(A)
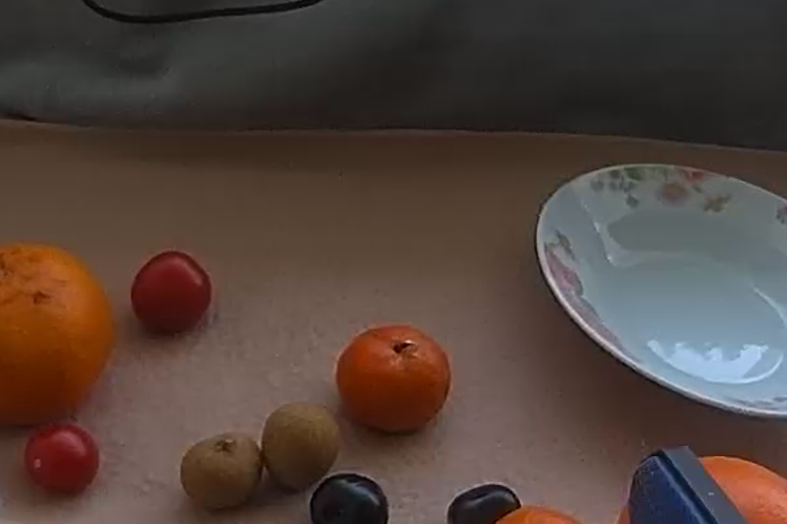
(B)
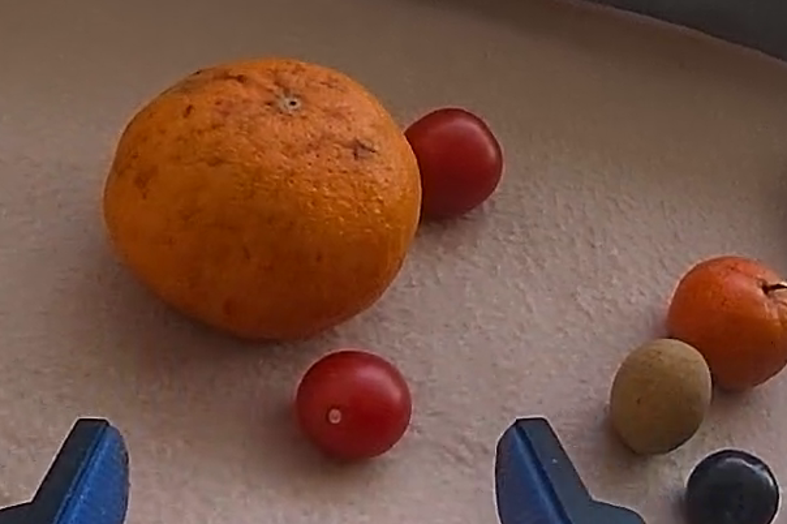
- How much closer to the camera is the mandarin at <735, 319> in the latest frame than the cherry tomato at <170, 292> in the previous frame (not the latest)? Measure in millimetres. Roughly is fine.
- 120 mm
